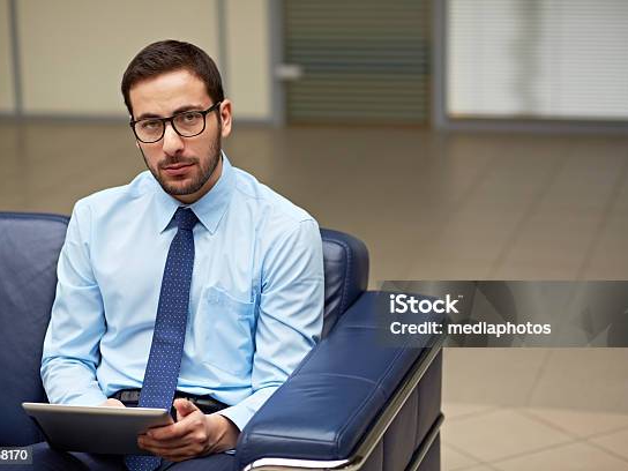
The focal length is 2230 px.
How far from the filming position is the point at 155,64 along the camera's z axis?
4.46m

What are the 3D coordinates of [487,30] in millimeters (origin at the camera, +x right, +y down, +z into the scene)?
(1128, -1330, 14459)

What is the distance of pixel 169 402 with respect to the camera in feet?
14.7

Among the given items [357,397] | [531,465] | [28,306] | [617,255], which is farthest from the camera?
[617,255]

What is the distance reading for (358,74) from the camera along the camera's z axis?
15.0 meters

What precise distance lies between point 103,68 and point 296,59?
136 cm

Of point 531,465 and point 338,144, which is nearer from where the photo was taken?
point 531,465

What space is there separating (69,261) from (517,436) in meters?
2.11

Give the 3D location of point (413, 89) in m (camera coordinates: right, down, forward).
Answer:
(0.67, -0.98, 14.89)

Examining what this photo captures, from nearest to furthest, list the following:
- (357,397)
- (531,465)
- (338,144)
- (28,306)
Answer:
(357,397) < (28,306) < (531,465) < (338,144)

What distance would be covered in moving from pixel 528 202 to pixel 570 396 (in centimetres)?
443

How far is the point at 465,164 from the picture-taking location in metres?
12.9

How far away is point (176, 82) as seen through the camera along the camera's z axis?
14.7ft

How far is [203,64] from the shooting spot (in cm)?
453

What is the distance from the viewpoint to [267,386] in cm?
450

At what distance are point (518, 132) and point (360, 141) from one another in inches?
42.9

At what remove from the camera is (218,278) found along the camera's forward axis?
4569 mm

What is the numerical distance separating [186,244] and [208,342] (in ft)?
0.71

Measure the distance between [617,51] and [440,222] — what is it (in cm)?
389

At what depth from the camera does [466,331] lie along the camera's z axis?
4.81 meters

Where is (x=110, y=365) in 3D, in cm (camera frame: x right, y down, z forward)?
(-43, 27, 467)

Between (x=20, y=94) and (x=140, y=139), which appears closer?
(x=140, y=139)
